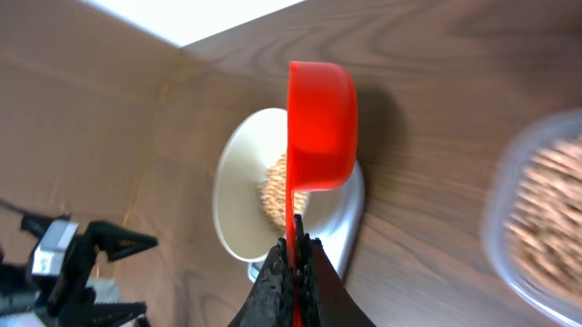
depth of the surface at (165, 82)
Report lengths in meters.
0.973 m
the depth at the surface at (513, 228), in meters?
0.179 m
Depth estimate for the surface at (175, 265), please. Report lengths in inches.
25.4 in
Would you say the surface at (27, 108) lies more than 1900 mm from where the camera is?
no
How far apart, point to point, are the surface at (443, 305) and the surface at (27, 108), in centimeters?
100.9 cm
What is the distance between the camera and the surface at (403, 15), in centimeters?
35.3 cm
